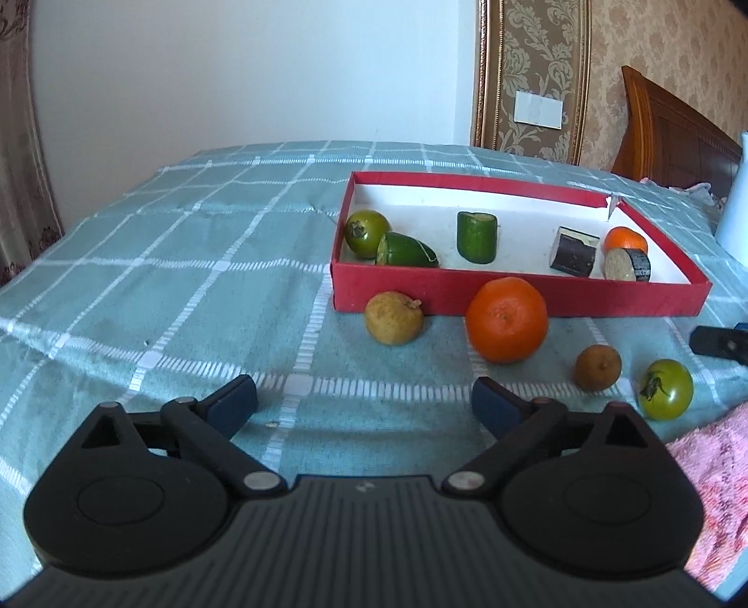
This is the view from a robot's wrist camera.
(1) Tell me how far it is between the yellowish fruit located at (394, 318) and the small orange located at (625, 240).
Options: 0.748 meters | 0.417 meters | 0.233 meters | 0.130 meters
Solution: 0.233 meters
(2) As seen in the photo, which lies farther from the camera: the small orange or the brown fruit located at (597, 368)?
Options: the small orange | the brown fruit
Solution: the small orange
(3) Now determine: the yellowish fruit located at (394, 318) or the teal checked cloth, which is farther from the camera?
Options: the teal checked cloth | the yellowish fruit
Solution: the teal checked cloth
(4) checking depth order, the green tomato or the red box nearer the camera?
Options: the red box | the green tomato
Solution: the red box
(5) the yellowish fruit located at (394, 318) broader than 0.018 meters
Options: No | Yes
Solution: Yes
